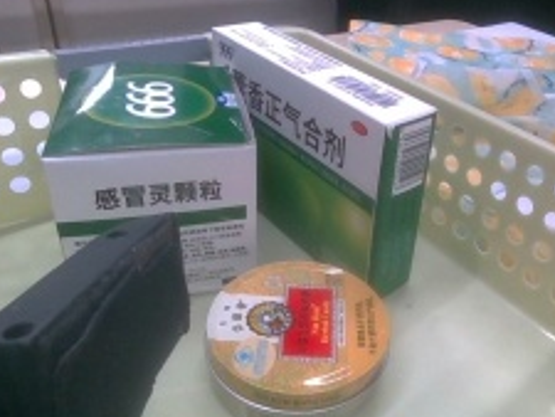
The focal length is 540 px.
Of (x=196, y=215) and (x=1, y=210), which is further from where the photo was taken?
(x=1, y=210)

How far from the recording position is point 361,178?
22.0 centimetres

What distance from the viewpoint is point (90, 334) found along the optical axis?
0.069 meters

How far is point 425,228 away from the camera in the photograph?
284 millimetres

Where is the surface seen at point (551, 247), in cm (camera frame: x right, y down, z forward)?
(12.0, 1.8, 21.9)

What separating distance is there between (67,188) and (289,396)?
4.35 inches

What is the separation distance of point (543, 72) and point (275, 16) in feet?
4.583

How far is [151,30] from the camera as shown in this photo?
1.620 m

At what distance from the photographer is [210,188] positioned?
0.735ft

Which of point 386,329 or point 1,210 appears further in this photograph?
point 1,210

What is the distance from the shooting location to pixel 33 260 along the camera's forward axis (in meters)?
0.277

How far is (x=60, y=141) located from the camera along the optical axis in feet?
0.702

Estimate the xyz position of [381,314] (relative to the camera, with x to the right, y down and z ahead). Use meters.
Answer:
(0.042, 0.042, 0.211)

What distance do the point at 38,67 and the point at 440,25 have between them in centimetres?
58.2

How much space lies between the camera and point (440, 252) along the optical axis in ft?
0.908

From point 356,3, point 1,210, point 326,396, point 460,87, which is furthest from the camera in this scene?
point 356,3

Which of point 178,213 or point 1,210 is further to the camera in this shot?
point 1,210

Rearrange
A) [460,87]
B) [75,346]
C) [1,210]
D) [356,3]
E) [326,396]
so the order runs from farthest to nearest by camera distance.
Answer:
[356,3] → [460,87] → [1,210] → [326,396] → [75,346]

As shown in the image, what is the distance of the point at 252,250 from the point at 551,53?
1.625ft

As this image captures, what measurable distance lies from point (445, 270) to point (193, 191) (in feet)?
0.431

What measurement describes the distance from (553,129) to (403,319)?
26.4cm

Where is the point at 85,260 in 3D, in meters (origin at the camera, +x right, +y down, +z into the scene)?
(-0.026, 0.007, 0.079)

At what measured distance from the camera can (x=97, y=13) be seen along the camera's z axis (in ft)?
4.988
